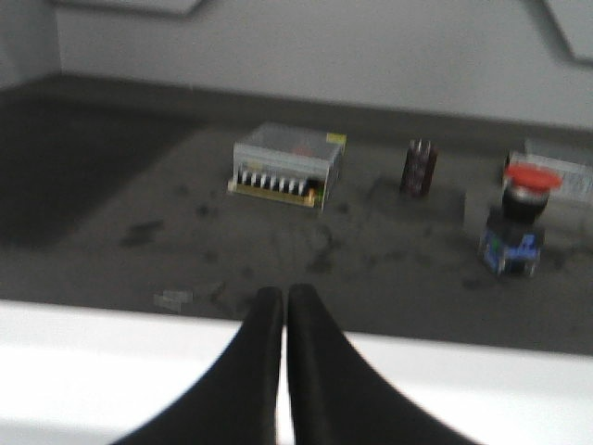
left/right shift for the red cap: right 0.19m
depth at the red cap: 0.33m
